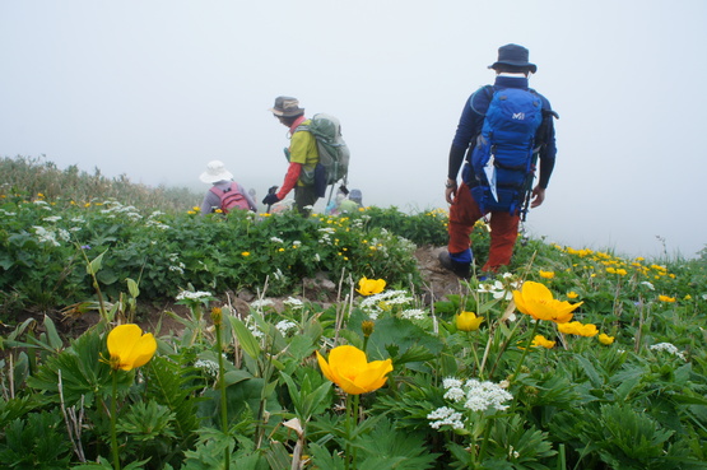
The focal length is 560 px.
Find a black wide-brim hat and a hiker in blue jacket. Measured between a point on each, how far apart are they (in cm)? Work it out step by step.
Black wide-brim hat: at (514, 57), depth ≈ 366.8 cm
Hiker in blue jacket: at (465, 144), depth ≈ 377.0 cm
Difference across the image ≈ 62.5 cm
Depth difference = 377.0 - 366.8 = 10.2 cm
Straight-line distance = √(difference across the image² + depth difference²) = √(62.5² + 10.2²) = 63.3 cm
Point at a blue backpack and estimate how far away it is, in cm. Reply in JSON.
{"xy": [505, 150], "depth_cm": 351.3}
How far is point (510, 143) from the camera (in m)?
3.501
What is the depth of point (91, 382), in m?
1.340
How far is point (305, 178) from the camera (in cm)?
514.5
